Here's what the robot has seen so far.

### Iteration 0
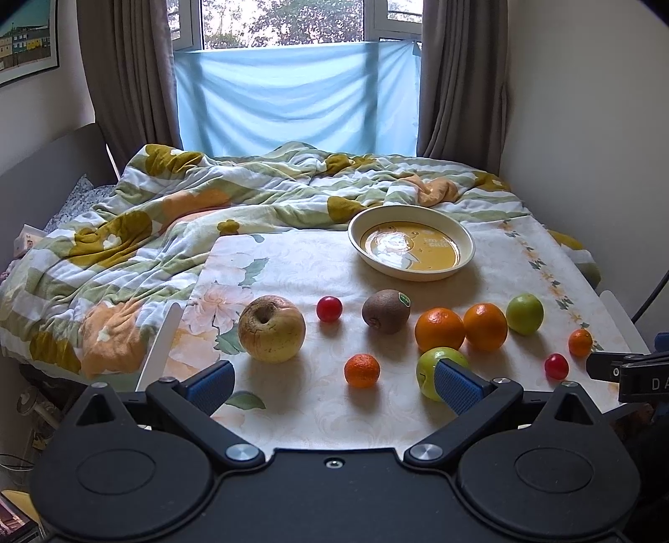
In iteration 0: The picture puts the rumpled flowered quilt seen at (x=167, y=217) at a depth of 89 centimeters.

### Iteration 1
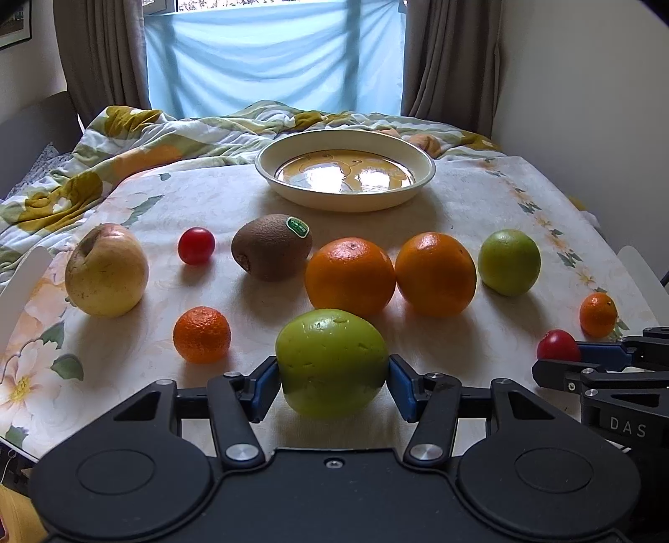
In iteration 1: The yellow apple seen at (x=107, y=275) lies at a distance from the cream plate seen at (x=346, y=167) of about 29 centimeters.
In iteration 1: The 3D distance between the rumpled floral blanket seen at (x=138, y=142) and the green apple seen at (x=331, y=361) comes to 104 centimeters.

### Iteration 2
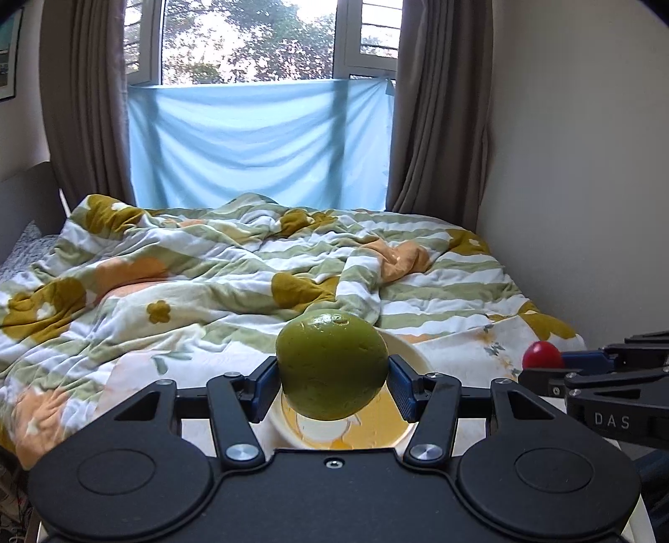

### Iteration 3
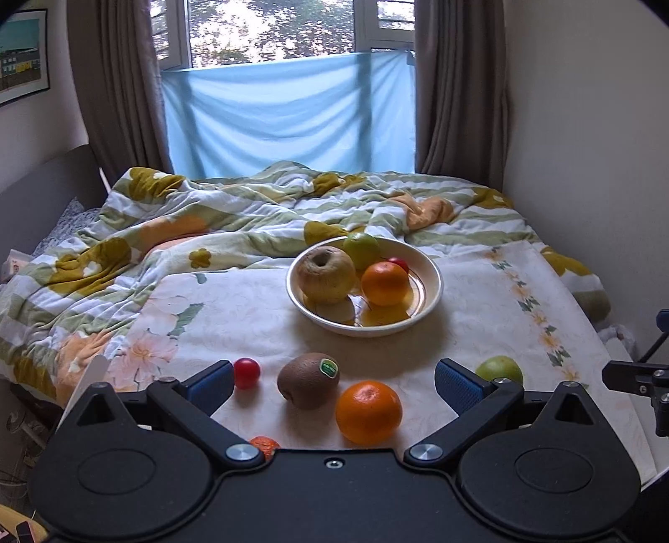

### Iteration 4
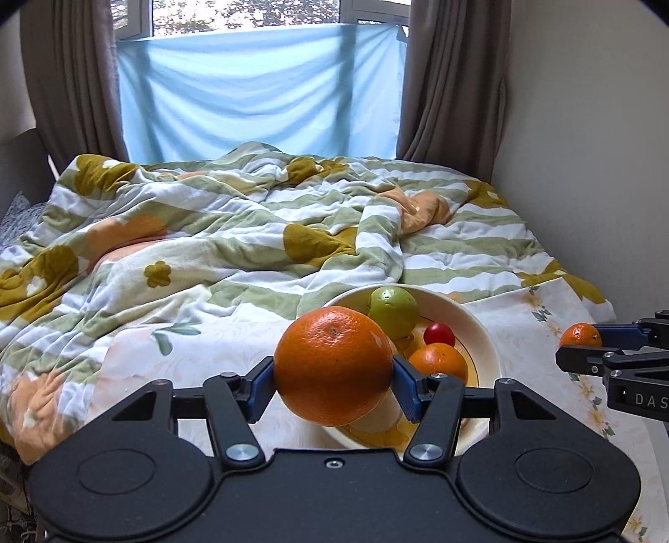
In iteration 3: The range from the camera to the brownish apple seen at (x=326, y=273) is 35 centimeters.
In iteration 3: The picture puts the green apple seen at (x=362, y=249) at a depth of 41 centimeters.

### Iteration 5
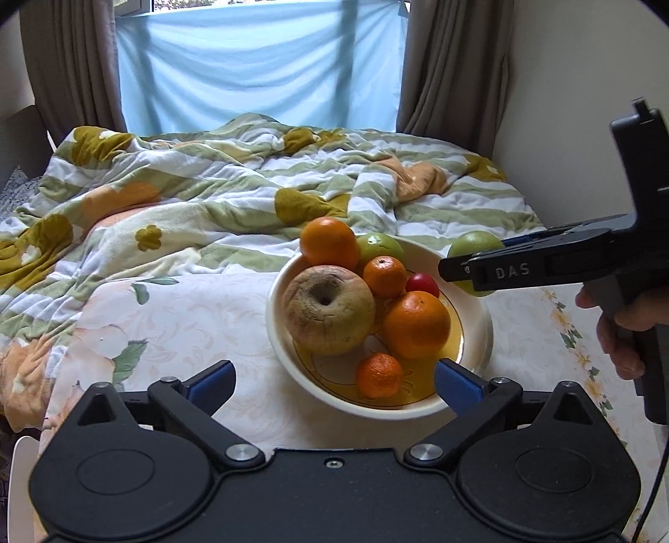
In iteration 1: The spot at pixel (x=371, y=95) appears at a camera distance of 133 centimeters.
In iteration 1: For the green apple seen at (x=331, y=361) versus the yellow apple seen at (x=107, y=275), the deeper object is the yellow apple.
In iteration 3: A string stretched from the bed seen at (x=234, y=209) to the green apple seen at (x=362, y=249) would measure 69 centimeters.
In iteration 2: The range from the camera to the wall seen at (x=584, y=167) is 66 centimeters.
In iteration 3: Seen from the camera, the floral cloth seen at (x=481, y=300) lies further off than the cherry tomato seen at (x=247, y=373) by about 9 centimeters.
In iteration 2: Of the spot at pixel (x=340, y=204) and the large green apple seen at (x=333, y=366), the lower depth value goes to the large green apple seen at (x=333, y=366).
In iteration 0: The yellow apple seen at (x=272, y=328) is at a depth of 29 centimeters.
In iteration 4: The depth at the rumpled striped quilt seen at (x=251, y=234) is 69 centimeters.
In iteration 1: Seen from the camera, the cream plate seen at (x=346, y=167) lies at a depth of 35 centimeters.
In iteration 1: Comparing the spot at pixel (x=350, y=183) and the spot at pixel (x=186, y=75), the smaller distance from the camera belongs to the spot at pixel (x=350, y=183).
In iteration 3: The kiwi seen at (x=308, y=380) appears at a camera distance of 27 centimeters.
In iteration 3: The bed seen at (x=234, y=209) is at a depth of 96 centimeters.
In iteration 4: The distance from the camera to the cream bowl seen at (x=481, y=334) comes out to 29 centimeters.
